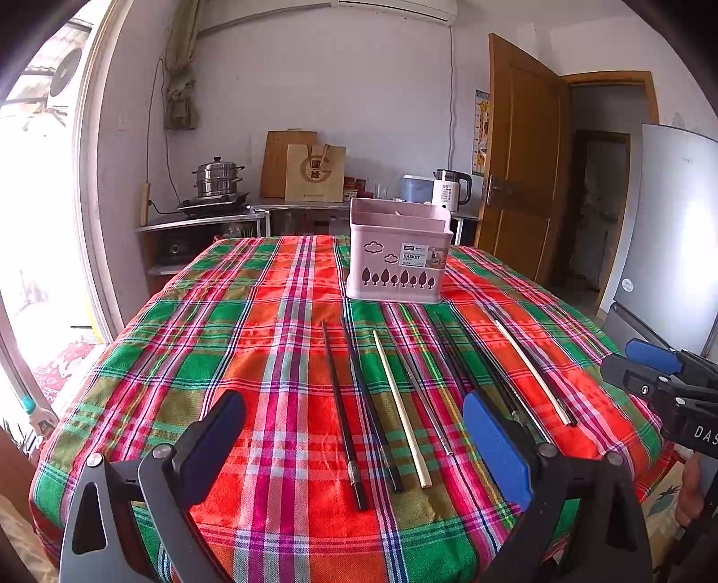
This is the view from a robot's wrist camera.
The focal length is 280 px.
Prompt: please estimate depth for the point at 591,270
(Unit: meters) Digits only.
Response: 2.779

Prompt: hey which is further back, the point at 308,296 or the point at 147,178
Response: point at 147,178

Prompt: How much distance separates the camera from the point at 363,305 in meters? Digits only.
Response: 0.381

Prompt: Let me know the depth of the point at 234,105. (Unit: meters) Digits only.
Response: 1.238

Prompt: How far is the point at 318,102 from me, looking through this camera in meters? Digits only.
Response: 1.333

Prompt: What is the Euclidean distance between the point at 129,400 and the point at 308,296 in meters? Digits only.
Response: 0.278

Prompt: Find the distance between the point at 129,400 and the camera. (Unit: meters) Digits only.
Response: 0.188

